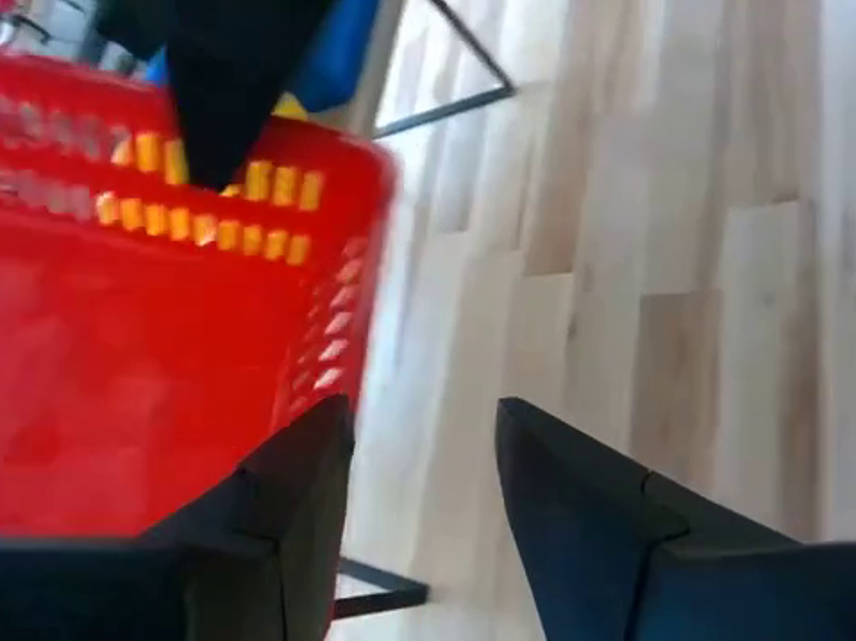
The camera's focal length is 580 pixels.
How far left or right of the fingertips is the red basket at (83, 320)? [cm] A rough figure will do. Spell it out.
Left by twelve centimetres
What is the remaining forward travel for the fingers to reach the red basket at (83, 320)? [cm] A rough figure will do. Spell it out.
Eleven centimetres
